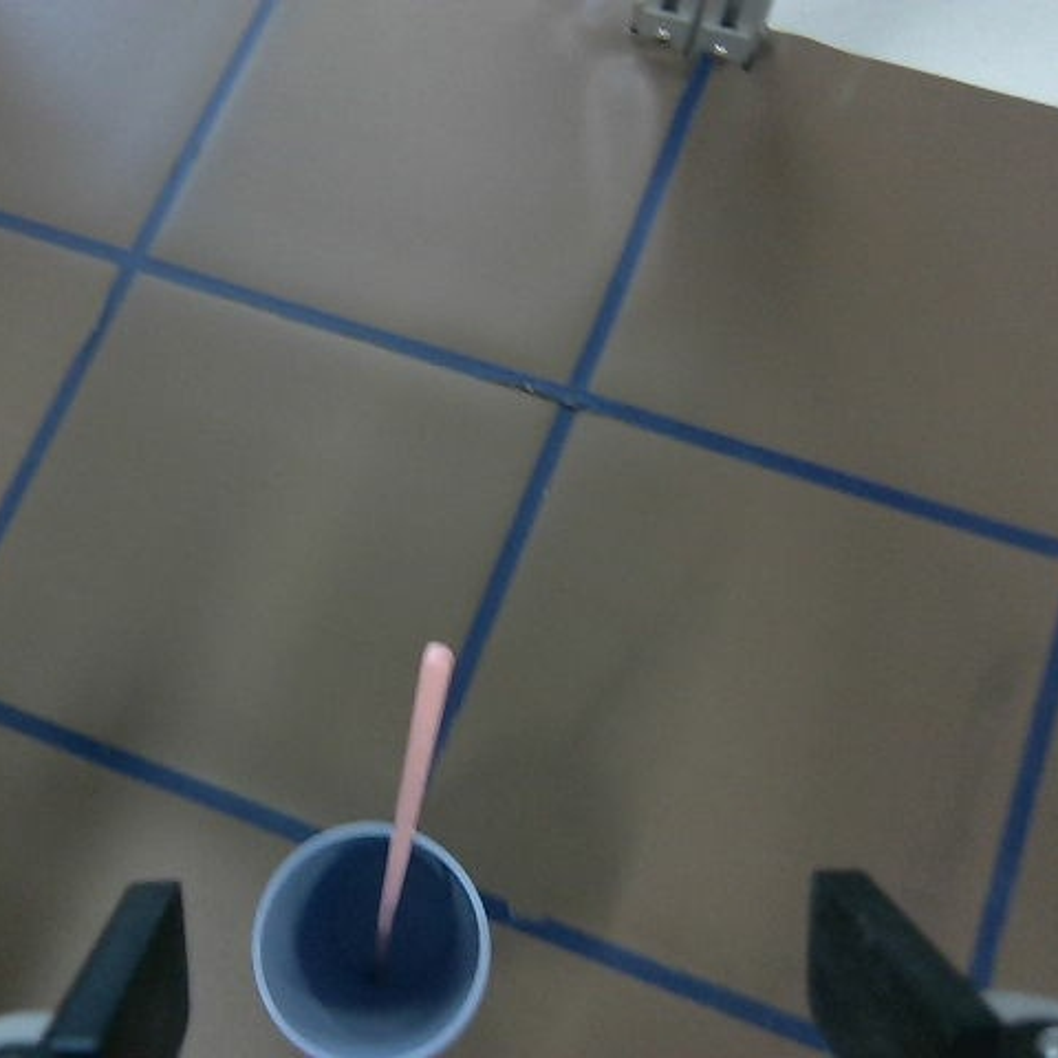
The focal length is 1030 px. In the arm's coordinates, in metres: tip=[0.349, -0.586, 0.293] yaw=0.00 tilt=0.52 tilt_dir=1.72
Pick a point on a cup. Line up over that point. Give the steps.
Cup: at (338, 1003)
Where the gripper would land: (513, 940)
Error right in the image ≈ -0.068 m
Error up in the image ≈ -0.022 m
Image right, in the arm's axes = (cos(yaw), sin(yaw)) = (cos(0.00), sin(0.00)) = (1.000, 0.000)
Image up, in the arm's axes = (-sin(yaw), cos(yaw)) = (0.000, 1.000)
Move = error right × image right + error up × image up = -0.068 × (1.000, 0.000) + (-0.022) × (0.000, 1.000) = (-0.068, -0.022) m
Goal = tip + move = (0.349, -0.586) + (-0.068, -0.022) = (0.281, -0.608) m
Length of the move = √((-0.068)² + (-0.022)²) = 0.071 m
Lined up already (within 0.02 m)? 0.071 ≥ 0.02, so no
